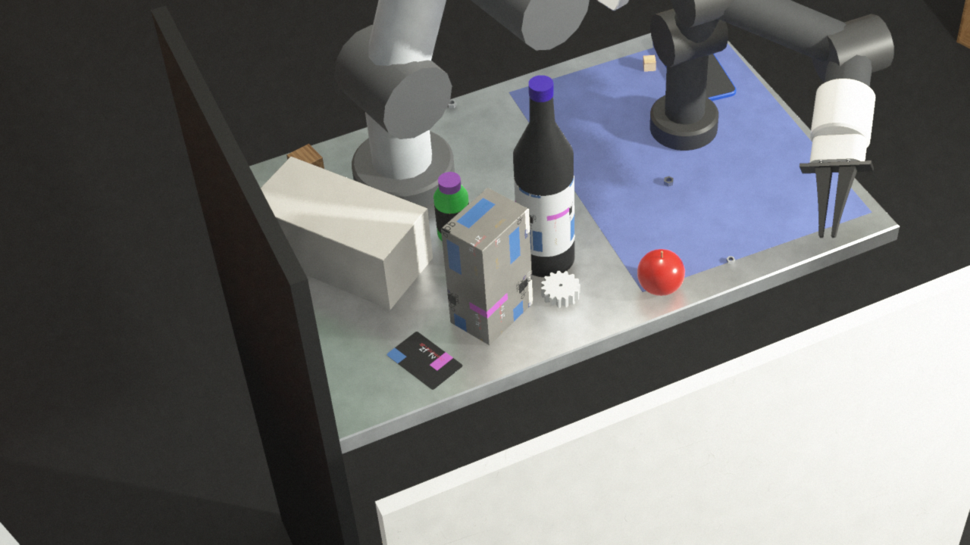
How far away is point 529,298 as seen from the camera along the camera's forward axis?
2.013 metres

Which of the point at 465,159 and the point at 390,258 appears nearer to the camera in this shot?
the point at 390,258

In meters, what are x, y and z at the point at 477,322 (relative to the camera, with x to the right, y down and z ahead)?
(-0.010, 0.063, 1.967)

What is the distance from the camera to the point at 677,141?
2.197m

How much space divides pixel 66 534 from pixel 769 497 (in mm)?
1466

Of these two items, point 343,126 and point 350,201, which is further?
point 343,126

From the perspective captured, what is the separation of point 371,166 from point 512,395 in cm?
95.9

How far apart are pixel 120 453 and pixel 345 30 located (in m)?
1.322

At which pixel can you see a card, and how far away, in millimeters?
[424,360], 1970 millimeters

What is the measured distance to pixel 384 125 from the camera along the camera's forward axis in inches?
80.01

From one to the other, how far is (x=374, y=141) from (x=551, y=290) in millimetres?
325

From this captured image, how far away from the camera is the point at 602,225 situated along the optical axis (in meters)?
2.118

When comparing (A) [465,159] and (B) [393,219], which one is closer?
(B) [393,219]

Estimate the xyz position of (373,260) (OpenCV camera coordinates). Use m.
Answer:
(-0.141, -0.015, 1.976)

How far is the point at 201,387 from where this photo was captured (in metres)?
3.077

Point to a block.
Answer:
(649,63)

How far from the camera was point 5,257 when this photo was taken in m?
3.354

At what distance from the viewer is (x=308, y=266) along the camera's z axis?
206.6cm

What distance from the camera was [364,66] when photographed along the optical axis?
6.686 feet
